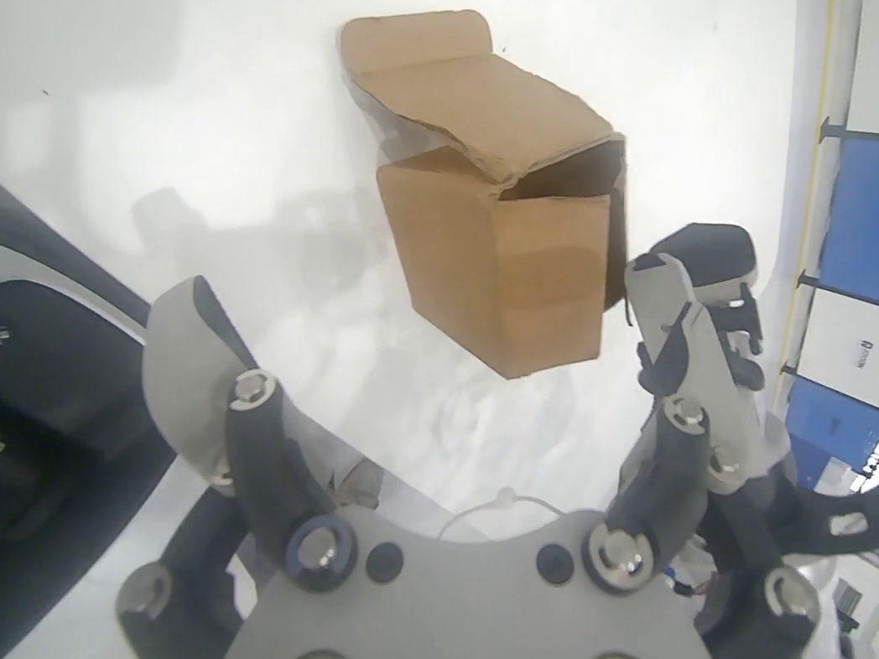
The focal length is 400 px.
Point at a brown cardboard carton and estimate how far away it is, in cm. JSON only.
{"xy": [507, 222], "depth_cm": 13.5}
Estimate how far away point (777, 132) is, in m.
0.479
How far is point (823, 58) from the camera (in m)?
2.295
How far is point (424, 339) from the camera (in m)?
0.240
